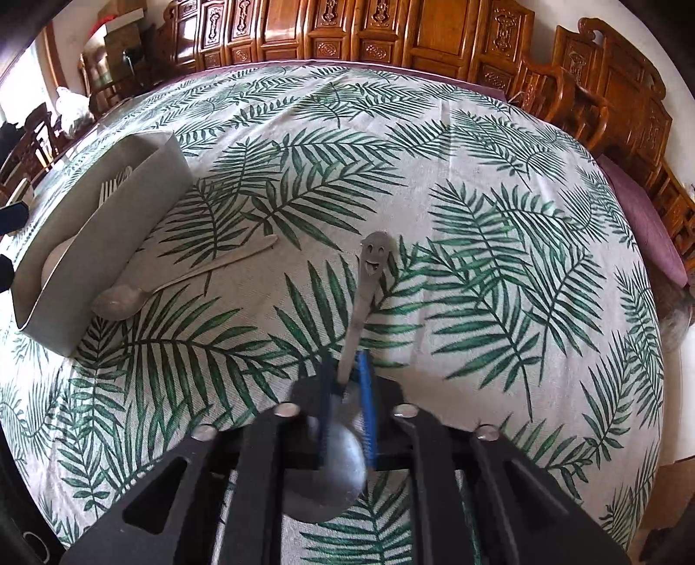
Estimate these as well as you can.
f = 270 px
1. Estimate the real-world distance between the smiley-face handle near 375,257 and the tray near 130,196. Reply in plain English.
From the smiley-face handle near 375,257 to the tray near 130,196 it is 181mm.
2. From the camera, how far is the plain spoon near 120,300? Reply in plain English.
In this image, the depth of the plain spoon near 120,300 is roughly 142mm.
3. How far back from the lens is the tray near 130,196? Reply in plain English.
The photo places the tray near 130,196 at a depth of 138mm.
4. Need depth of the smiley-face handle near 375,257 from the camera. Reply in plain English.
From where the picture was taken, the smiley-face handle near 375,257 is about 157mm away.
